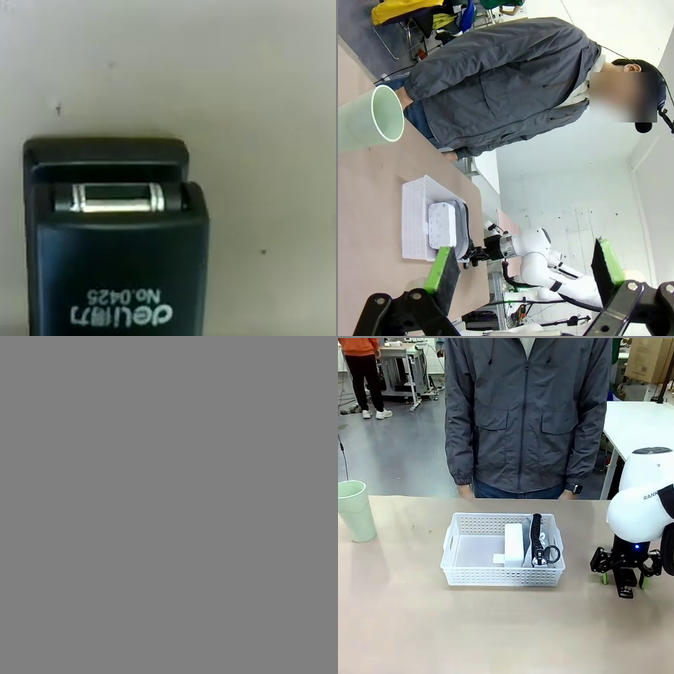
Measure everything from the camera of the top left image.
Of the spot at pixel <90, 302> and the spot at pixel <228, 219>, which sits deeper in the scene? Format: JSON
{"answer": "spot at pixel <228, 219>"}
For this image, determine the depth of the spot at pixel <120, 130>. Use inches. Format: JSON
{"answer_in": 4.3}
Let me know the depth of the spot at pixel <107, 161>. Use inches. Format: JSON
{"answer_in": 4.0}
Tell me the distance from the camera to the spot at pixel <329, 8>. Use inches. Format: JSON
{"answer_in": 4.1}
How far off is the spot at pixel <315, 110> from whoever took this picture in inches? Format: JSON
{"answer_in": 4.5}
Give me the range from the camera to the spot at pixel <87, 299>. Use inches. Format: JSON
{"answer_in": 3.8}
